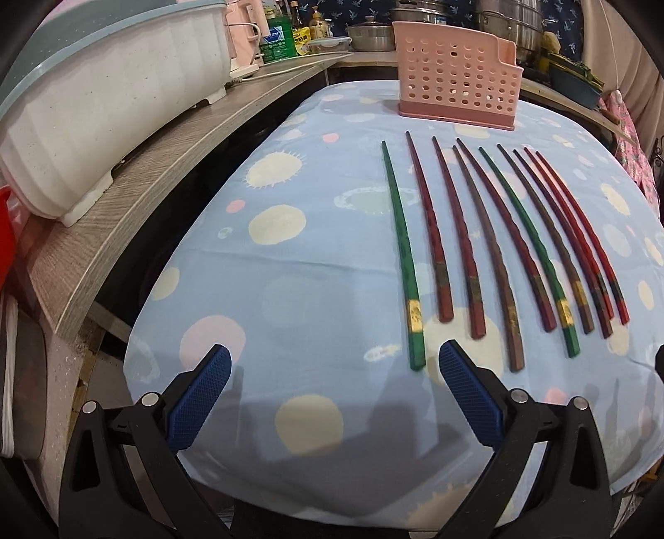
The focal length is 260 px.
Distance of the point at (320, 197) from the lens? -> 8.4 inches
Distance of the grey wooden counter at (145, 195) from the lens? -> 6.2 inches
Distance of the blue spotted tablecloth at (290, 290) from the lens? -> 6.4 inches
